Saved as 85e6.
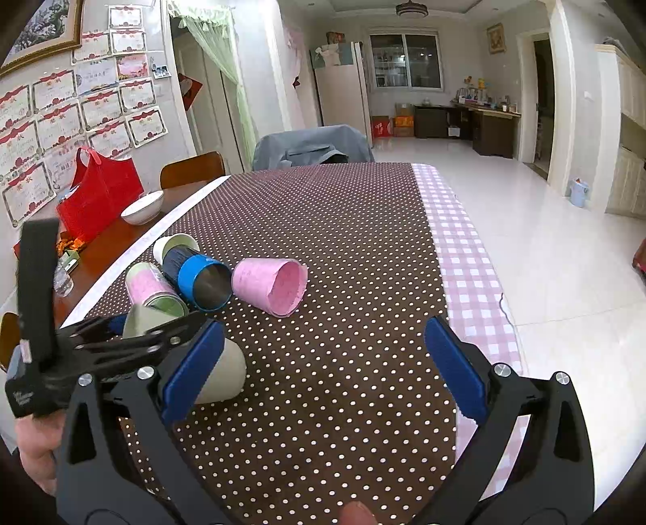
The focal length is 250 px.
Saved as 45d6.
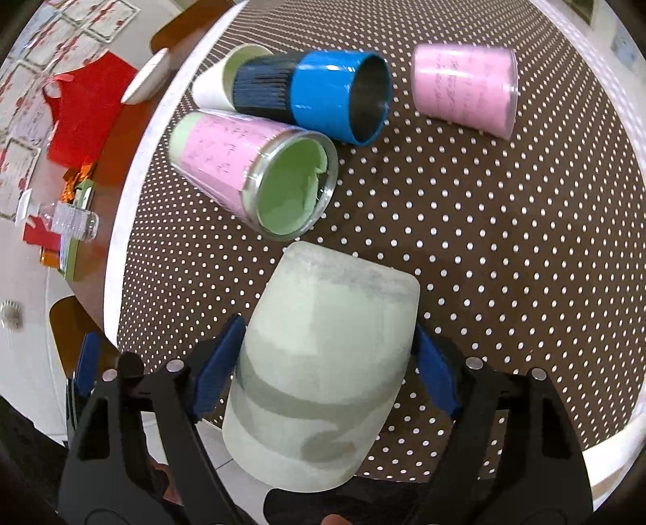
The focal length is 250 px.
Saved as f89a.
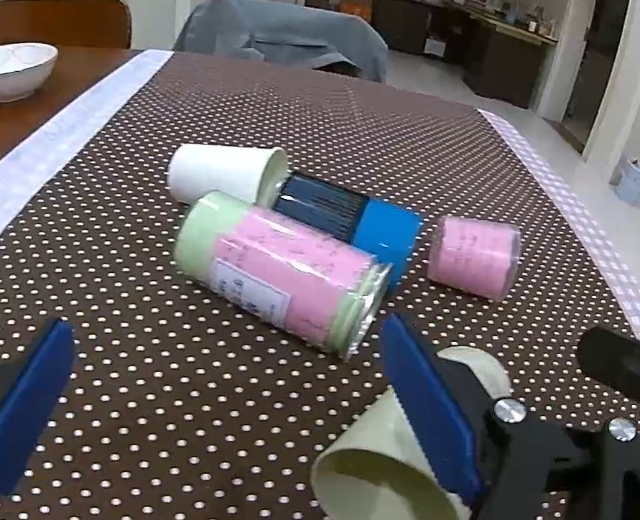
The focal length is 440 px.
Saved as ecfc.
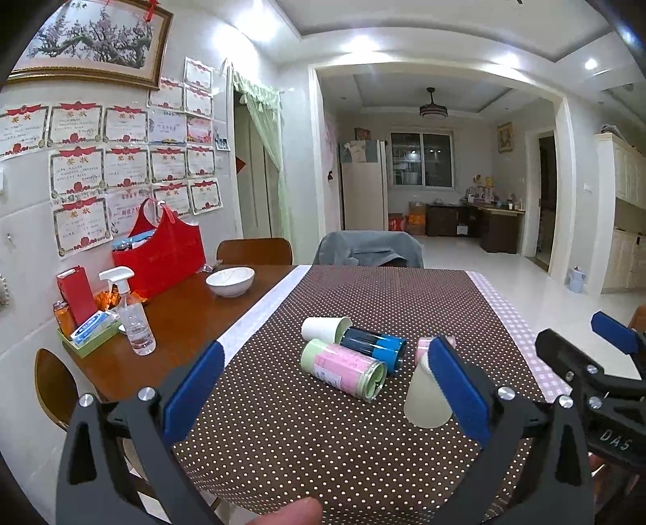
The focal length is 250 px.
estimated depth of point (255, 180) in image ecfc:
2.438 m
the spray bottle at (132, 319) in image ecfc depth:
0.433 m
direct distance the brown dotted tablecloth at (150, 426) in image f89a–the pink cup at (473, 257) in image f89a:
0.262 m
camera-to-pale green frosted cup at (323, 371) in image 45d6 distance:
0.082 m
